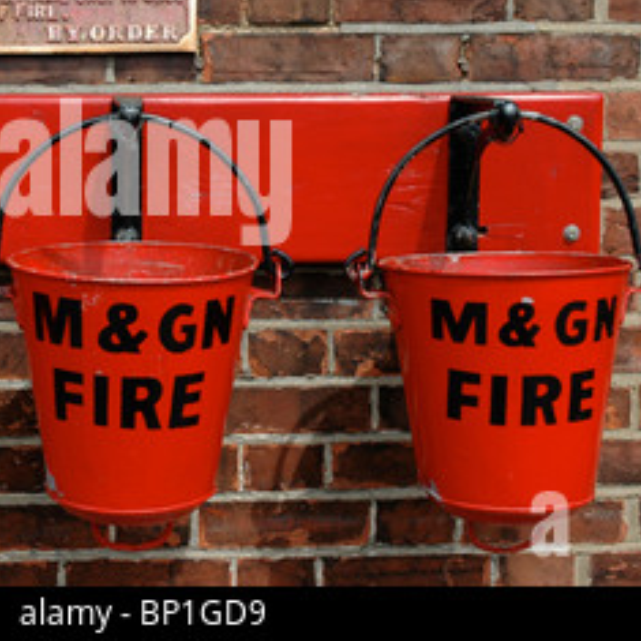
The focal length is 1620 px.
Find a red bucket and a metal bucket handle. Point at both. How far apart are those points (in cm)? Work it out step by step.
Red bucket: at (129, 361), depth ≈ 178.6 cm
Metal bucket handle: at (503, 132), depth ≈ 193.8 cm
Difference in the image plane ≈ 51.6 cm
Depth difference = 193.8 − 178.6 = 15.2 cm
Total distance = √(difference in the image plane² + depth difference²) = √(51.6² + 15.2²) = 53.8 cm
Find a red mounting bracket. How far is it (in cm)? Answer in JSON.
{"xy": [126, 159], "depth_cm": 202.9}
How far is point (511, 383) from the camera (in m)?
1.808
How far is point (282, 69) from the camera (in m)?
2.132
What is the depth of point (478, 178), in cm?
207.1
